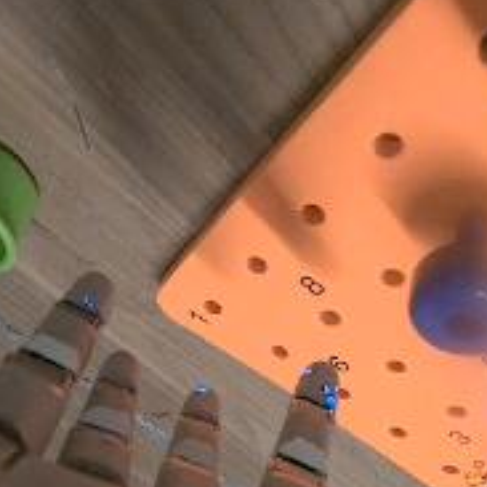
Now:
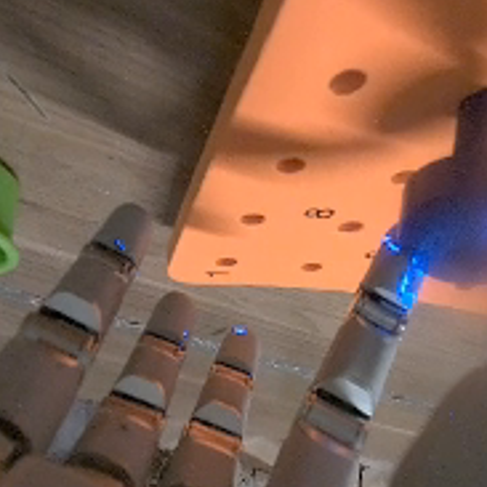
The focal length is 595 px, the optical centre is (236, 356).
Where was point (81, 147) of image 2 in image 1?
[109, 188]
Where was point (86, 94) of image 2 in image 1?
[134, 143]
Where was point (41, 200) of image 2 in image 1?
[50, 226]
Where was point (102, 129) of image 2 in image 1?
[134, 178]
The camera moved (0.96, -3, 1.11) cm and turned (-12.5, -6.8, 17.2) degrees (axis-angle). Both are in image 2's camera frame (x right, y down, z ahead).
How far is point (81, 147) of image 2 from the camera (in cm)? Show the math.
In image 1: (109, 188)
Lens distortion: small, but non-square pixels can throw off triangulation
Depth ≈ 22.9 cm
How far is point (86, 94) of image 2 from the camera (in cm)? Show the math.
In image 1: (134, 143)
Lens distortion: small, but non-square pixels can throw off triangulation
Depth ≈ 20.2 cm
